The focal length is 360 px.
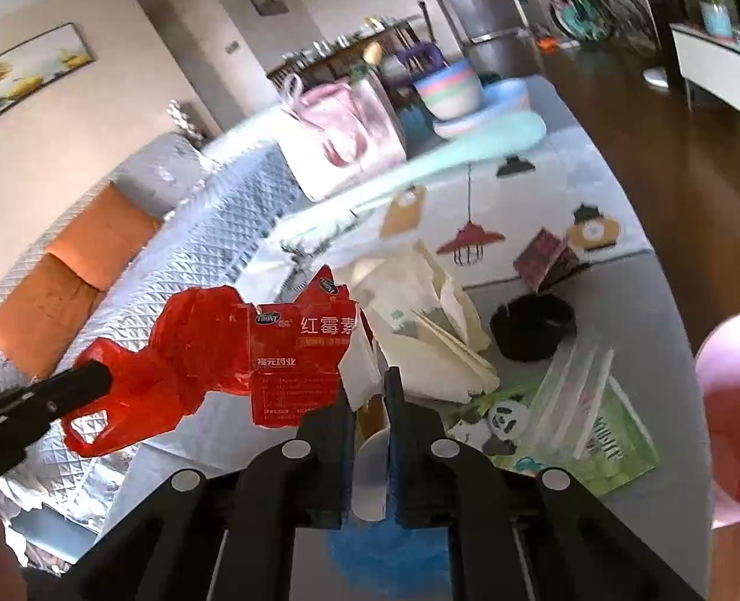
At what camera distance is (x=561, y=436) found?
184mm

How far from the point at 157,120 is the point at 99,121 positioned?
43.2 cm

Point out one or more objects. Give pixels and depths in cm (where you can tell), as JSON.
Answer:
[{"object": "cream paper bag", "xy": [428, 320], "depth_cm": 25.4}, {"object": "black round dish", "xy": [533, 323], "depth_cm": 23.6}, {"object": "torn red packet", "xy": [299, 361], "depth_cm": 14.2}, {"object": "panda", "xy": [507, 419], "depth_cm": 20.9}, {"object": "clear plastic wrapper", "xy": [574, 384]}]

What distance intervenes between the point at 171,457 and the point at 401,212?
1.437 feet

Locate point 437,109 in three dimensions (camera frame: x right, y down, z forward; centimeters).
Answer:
(12.1, -34.0, 57.1)

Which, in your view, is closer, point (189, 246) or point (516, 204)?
point (516, 204)

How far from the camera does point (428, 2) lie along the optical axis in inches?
128.12

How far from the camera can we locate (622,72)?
1544 millimetres

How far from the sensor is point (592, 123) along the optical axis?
4.166 ft

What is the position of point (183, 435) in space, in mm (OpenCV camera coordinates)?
(-222, 161, 367)

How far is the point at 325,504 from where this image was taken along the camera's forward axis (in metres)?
0.066

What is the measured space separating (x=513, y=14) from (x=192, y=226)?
5.522 m

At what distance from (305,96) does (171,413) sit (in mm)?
551

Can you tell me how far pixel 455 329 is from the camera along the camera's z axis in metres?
0.248

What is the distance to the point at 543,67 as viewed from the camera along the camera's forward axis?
2.164 meters

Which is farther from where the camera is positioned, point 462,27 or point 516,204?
point 462,27

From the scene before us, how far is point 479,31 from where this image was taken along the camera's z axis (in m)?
4.076

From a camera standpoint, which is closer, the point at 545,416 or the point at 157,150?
the point at 545,416
